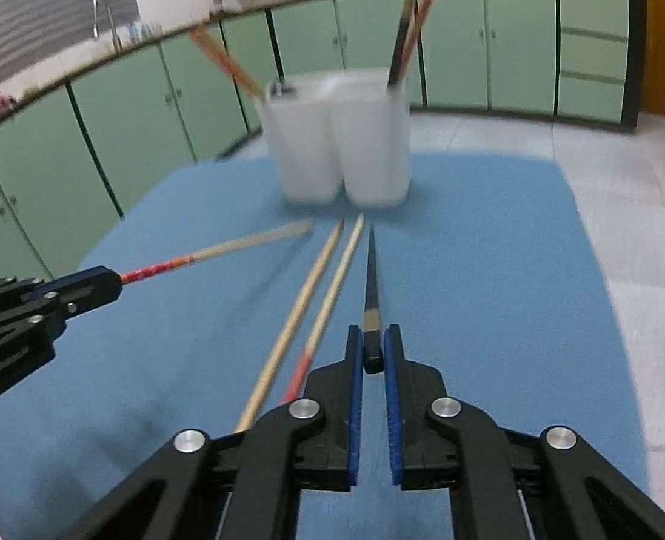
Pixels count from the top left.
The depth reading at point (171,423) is 23 cm.
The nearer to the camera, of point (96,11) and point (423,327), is point (423,327).
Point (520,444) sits 7 cm from the camera.
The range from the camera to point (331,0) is 170 cm.
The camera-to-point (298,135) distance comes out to 35 cm.
